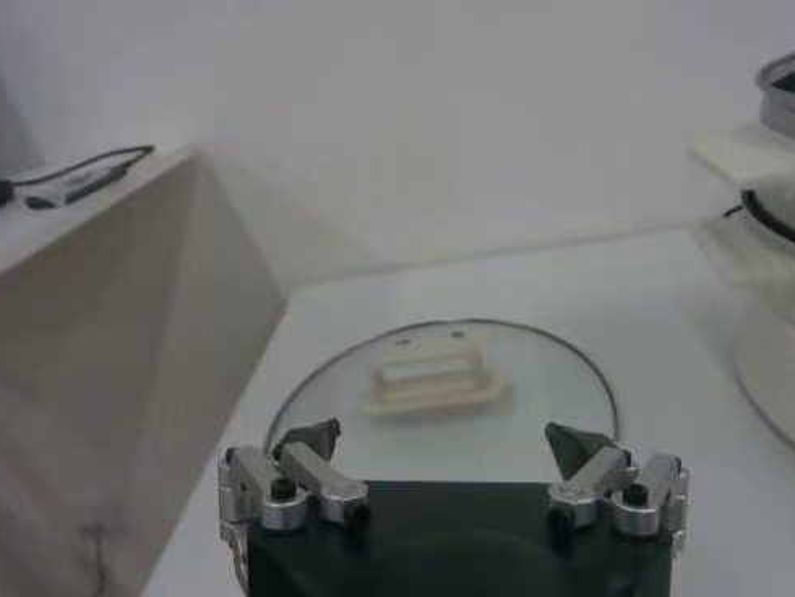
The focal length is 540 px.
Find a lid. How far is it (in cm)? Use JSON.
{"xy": [445, 395], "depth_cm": 39.8}
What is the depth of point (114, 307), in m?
0.735
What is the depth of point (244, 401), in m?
0.504
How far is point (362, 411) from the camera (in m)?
0.453
